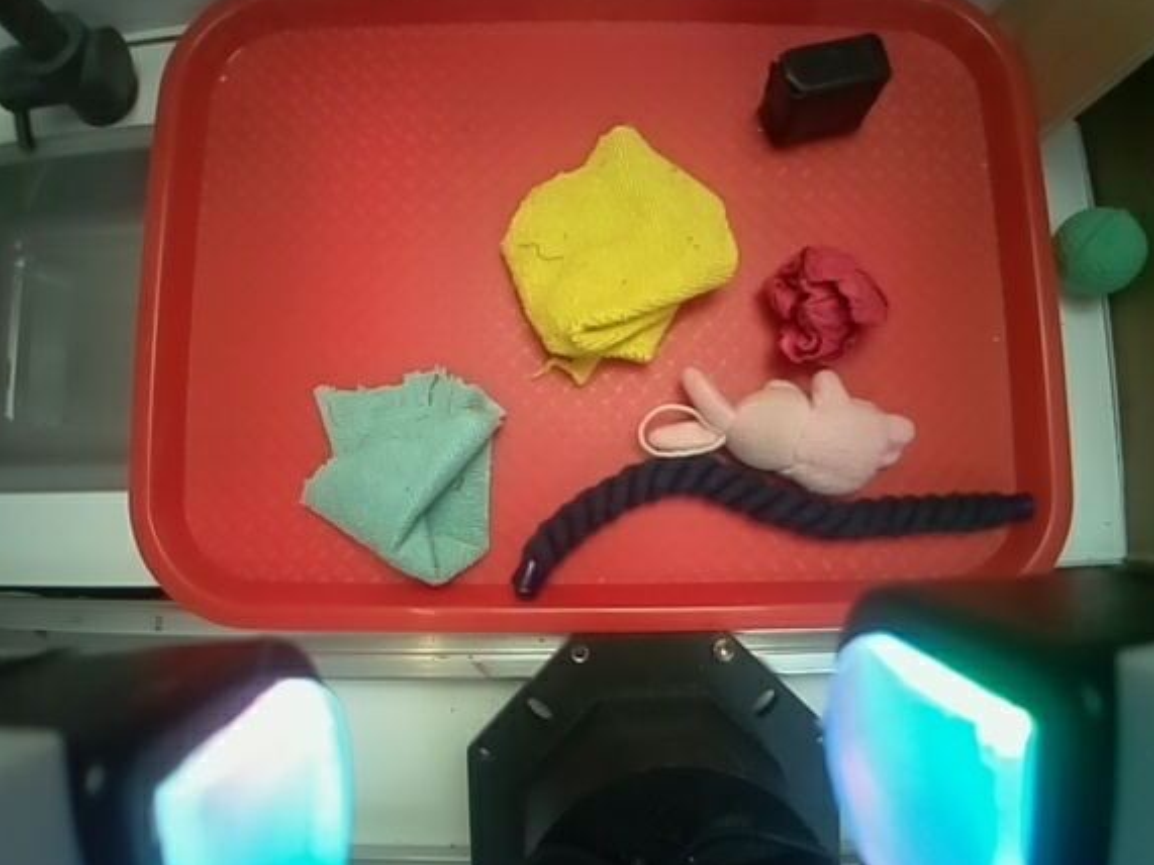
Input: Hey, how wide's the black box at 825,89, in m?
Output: 0.056 m
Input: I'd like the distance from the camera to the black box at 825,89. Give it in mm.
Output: 272 mm
